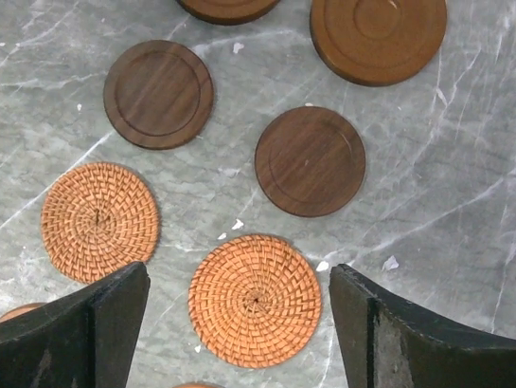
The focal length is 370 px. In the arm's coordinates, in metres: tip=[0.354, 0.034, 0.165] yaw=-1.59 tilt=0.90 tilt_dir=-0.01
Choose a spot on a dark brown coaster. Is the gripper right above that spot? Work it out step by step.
Dark brown coaster: pixel (157, 85)
Where the gripper would land: (251, 249)
Offset right in the image ≈ -0.077 m
Offset up in the image ≈ 0.133 m
Image right, in the arm's axes = (cos(yaw), sin(yaw)) = (cos(-1.59), sin(-1.59)) = (-0.019, -1.000)
Image up, in the arm's axes = (-sin(yaw), cos(yaw)) = (1.000, -0.019)
Move = offset right · image right + offset up · image up = -0.077 · (-0.019, -1.000) + 0.133 · (1.000, -0.019) = (0.134, 0.074) m
Goal = tip + move = (0.354, 0.034) + (0.134, 0.074) = (0.488, 0.108) m
Length of the move = √(0.134² + 0.074²) = 0.153 m
Lined up (within 0.02 m)? 0.153 ≥ 0.02, so no
